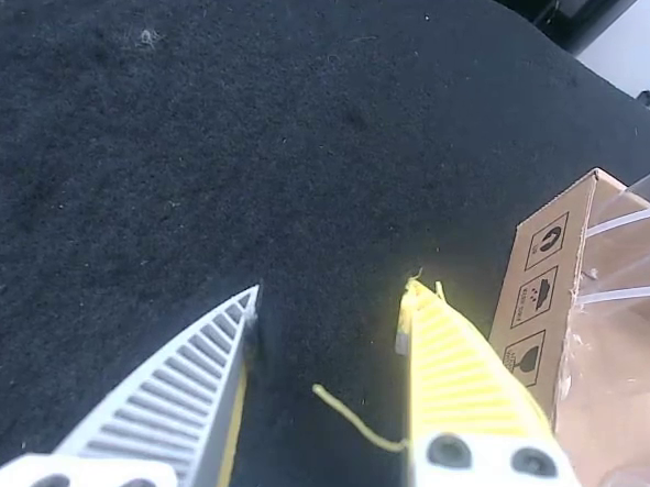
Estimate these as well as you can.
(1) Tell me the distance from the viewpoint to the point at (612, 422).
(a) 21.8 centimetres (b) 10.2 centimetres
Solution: a
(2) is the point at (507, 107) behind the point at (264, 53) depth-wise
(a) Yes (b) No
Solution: a
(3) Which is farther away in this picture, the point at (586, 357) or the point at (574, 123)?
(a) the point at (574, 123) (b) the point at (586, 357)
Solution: a
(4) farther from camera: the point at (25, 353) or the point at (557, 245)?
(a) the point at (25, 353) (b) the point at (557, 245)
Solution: b
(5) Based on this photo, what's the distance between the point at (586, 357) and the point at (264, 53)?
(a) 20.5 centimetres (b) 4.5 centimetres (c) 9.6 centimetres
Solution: a
